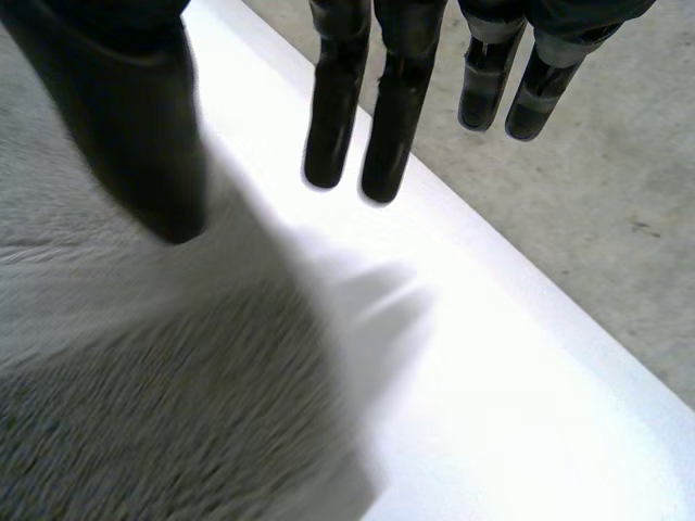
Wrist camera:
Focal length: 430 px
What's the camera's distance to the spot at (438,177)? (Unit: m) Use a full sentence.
Along the camera's viewing axis, the spot at (438,177) is 0.549 metres out.

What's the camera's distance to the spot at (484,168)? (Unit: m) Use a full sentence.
Along the camera's viewing axis, the spot at (484,168) is 0.528 metres out.

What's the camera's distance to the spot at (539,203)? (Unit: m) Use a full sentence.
Along the camera's viewing axis, the spot at (539,203) is 0.504 metres out.

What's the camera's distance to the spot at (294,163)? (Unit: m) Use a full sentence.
Along the camera's viewing axis, the spot at (294,163) is 0.313 metres out.

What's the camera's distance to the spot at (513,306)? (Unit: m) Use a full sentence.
Along the camera's viewing axis, the spot at (513,306) is 0.366 metres out.

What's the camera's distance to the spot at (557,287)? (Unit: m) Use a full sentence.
Along the camera's viewing axis, the spot at (557,287) is 0.505 metres out.

